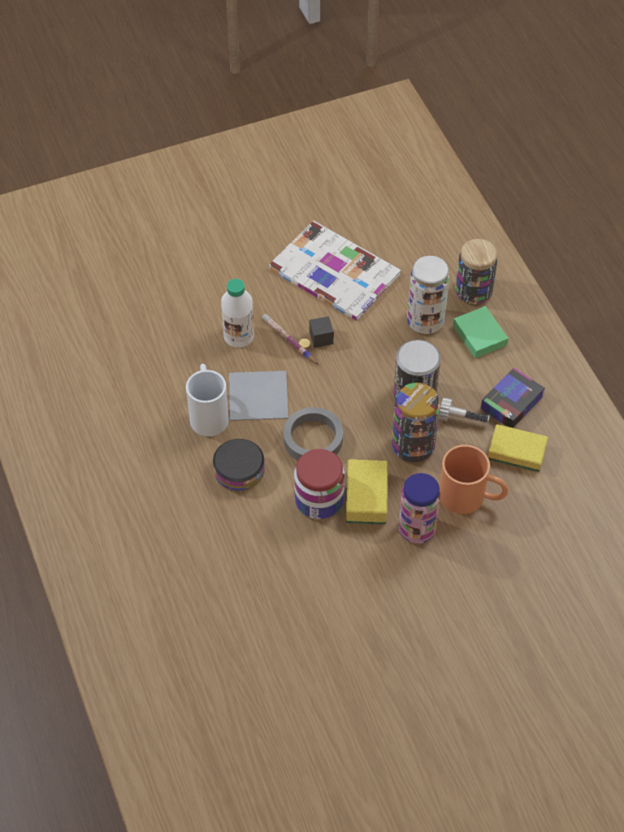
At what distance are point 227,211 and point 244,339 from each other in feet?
1.052

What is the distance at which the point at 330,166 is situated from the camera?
2.915 m

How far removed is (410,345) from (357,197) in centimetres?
45.7

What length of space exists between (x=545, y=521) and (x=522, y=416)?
0.661ft

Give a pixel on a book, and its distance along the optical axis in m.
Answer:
(334, 270), 2.752 m

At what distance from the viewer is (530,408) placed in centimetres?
258.5

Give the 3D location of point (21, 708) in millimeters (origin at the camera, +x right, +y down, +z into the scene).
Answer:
(-601, 604, 3136)

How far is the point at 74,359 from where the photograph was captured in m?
2.651

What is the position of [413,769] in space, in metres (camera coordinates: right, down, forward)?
(0.150, 0.518, 2.225)

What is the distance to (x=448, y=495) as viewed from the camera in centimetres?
244.4

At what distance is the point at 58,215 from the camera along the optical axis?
2.842 meters

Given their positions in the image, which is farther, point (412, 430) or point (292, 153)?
point (292, 153)

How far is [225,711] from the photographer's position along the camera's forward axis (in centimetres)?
227.7

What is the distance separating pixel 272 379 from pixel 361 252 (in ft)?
1.056

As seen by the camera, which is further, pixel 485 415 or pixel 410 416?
pixel 485 415

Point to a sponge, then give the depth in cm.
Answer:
(366, 491), 245.2 cm

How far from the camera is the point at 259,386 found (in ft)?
8.581

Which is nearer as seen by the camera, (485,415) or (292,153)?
(485,415)

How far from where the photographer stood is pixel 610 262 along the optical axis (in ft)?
12.540
